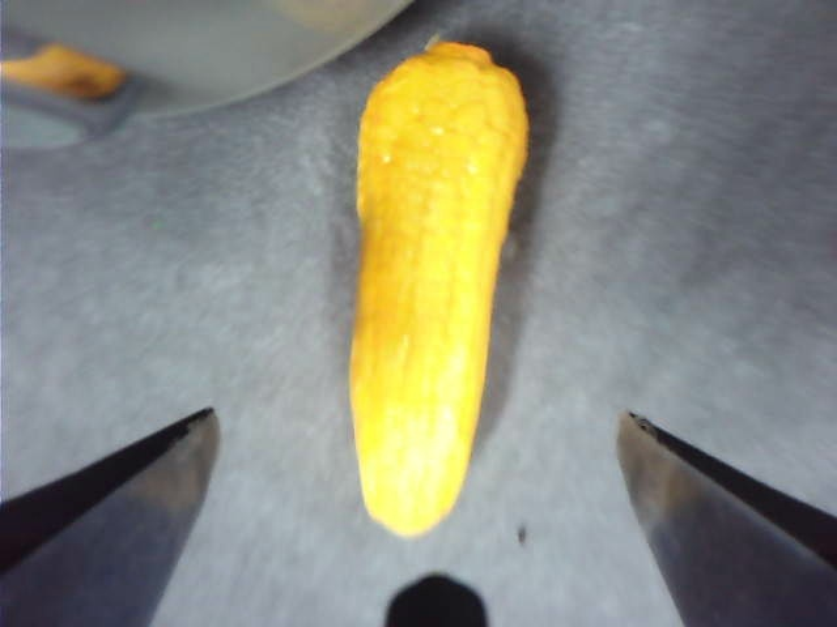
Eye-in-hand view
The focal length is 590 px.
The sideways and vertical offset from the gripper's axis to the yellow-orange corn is 1 millimeter to the right and 27 millimeters up.
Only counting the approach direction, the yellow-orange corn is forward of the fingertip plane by 24 millimeters.
